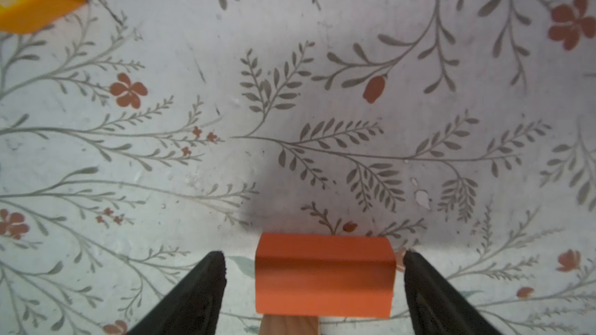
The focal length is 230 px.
[request] What is the distance between the camera and the orange block seen at (318, 275)?
[reply] 98 mm
[request] What's the span of the orange block seen at (318, 275) along its longest direction?
[reply] 59 mm
